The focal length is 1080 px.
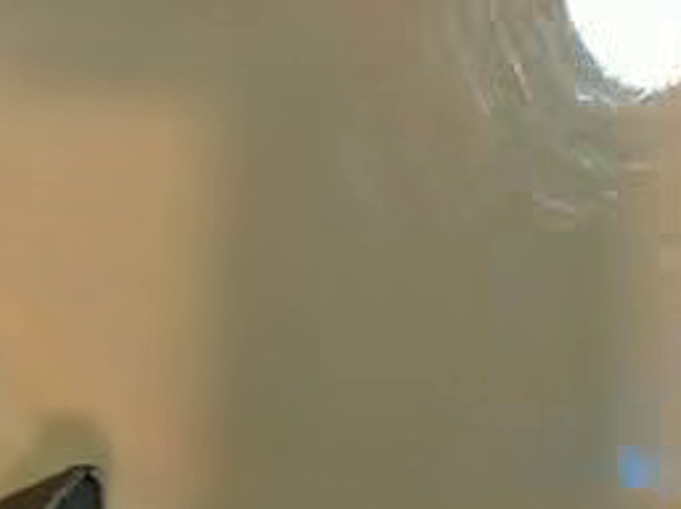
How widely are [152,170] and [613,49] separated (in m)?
0.05

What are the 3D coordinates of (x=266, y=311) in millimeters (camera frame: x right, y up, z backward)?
(-8, -6, -113)

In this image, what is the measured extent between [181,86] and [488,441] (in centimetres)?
4.9

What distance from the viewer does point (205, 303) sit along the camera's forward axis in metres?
0.11

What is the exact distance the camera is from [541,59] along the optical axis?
0.374ft

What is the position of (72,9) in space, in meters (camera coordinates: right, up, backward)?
(-0.028, 0.025, -0.114)

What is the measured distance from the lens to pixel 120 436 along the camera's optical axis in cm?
11.2

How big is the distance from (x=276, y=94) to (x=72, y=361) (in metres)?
0.04

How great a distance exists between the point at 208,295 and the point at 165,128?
18mm

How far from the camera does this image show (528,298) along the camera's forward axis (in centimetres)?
11.2

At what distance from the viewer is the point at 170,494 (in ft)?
0.36

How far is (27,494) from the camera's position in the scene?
95mm

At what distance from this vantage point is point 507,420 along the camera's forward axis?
11.2cm

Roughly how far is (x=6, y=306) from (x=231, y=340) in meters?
0.02

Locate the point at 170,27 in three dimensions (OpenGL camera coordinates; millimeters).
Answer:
(-18, 23, -114)

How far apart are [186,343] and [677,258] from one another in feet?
0.17

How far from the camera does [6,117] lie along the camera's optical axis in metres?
0.11

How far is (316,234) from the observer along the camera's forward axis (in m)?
0.11
